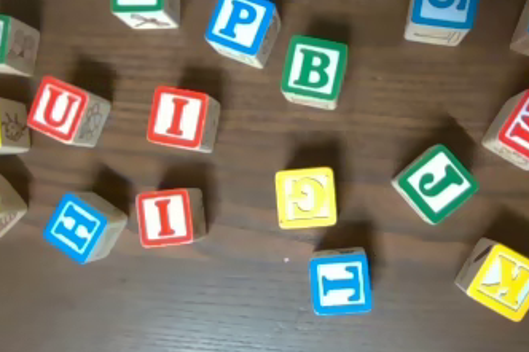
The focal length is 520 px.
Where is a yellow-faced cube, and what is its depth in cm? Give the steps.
Pixel: (306, 188)
Opposite edges: (303, 168), (308, 227)
Apparent span = √((308 - 303)² + (227 - 168)²) = 59 px
Physical span ≈ 3.1 cm
Distance = focal length × physical span / apparent span = 520 × 3.1 / 59 = 27.3 cm
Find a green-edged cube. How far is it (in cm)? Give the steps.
Pixel: (437, 183)
Opposite edges: (412, 205), (460, 163)
Apparent span = √((460 - 412)² + (205 - 163)²) = 64 px
Physical span ≈ 3.1 cm
Distance = focal length × physical span / apparent span = 520 × 3.1 / 64 = 25.2 cm
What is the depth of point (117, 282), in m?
0.319
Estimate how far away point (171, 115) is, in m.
0.278
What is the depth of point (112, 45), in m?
0.313
